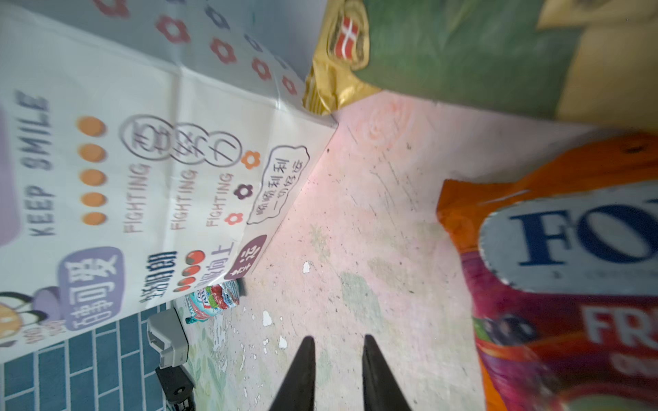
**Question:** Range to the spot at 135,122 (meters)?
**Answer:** 0.107m

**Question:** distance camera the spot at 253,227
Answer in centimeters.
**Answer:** 21.9cm

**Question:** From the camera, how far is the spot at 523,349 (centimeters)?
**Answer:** 9.1cm

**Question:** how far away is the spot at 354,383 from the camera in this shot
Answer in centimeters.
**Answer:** 19.2cm

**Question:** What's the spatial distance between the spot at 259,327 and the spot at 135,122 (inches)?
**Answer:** 10.0in

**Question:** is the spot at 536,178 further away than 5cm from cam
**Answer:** yes

